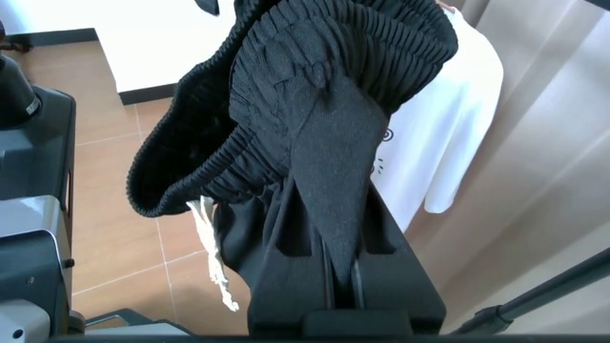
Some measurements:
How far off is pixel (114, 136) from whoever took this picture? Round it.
I'd estimate 155 cm.
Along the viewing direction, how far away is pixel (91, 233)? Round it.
Estimated at 121 cm.
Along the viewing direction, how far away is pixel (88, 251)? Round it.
Roughly 116 cm.
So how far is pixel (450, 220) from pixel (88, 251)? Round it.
~129 cm
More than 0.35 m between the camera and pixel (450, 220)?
yes
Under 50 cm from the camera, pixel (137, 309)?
no
